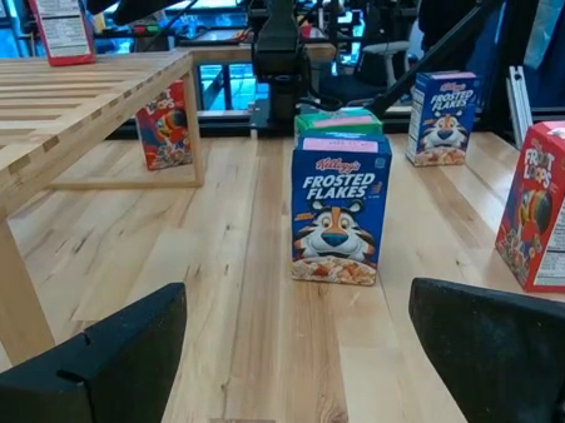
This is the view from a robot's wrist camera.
Input: Planning a pinch grasp: is the blue cereal box located at <340, 160> narrower than the 50 millimeters finger gap?
Output: no
Input: Say which is more distant from the camera: the blue cereal box located at <340, 160> or the green cereal box located at <351, 119>.
Output: the green cereal box
Input: Please, the length of the blue cereal box located at <340, 160> (millimeters)? A rough figure will do.
Output: approximately 132 millimeters
